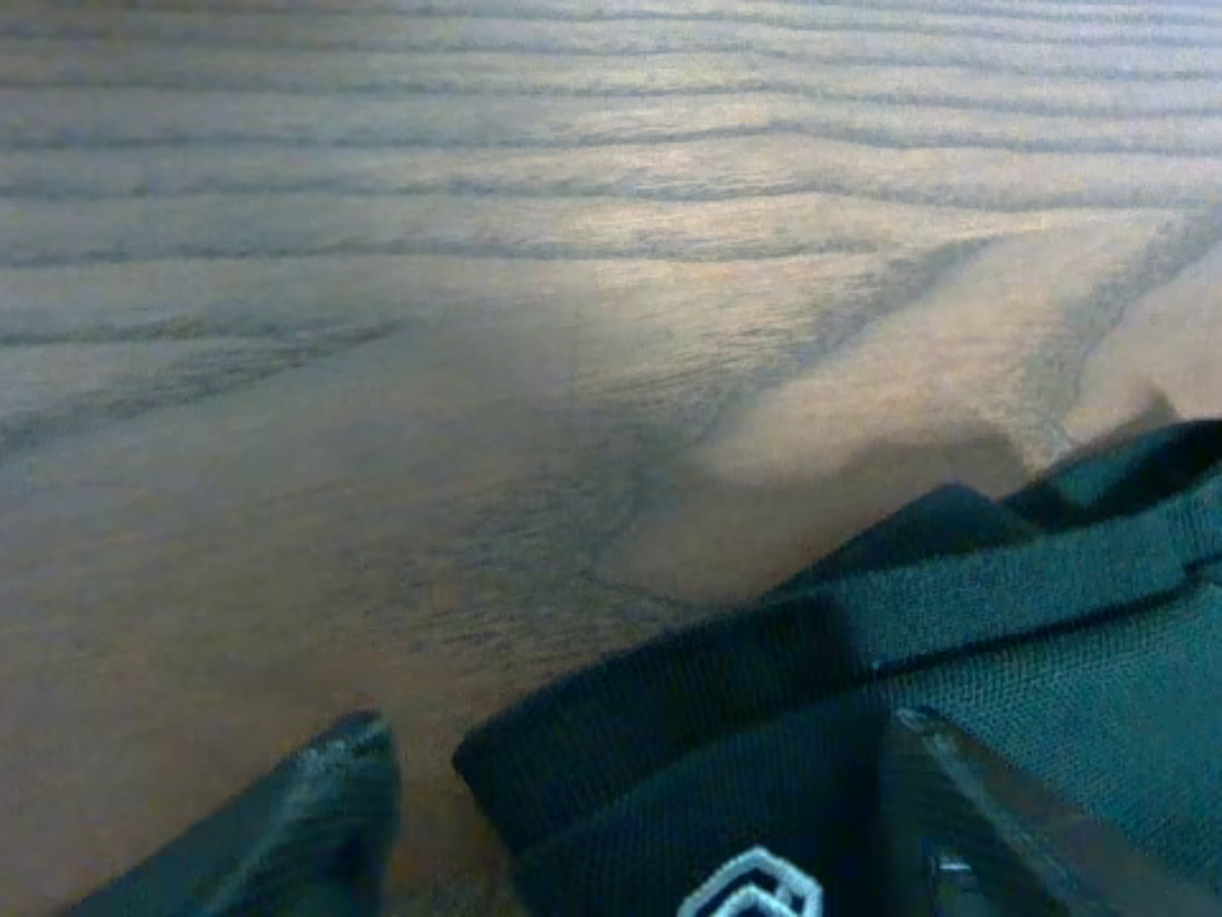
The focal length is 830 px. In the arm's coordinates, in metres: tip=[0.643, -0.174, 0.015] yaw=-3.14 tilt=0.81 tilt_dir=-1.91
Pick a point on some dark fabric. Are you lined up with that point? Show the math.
Dark fabric: pixel (1098, 612)
Going straight down, the gripper lands at: (634, 752)
Gap right in the picture ≈ 0.067 m
Gap up in the picture ≈ 0.019 m
Picture right, in the arm's axes = (cos(yaw), sin(yaw)) = (cos(-3.14), sin(-3.14)) = (-1.000, -0.002)
Picture up, in the arm's axes = (-sin(yaw), cos(yaw)) = (0.002, -1.000)
Move = gap right × picture right + gap up × picture up = 0.067 × (-1.000, -0.002) + 0.019 × (0.002, -1.000) = (-0.067, -0.019) m
Target = tip + move = (0.643, -0.174) + (-0.067, -0.019) = (0.576, -0.193) m
Distance to move = √((-0.067)² + (-0.019)²) = 0.070 m
Lined up (within 0.02 m)? 0.070 ≥ 0.02, so no
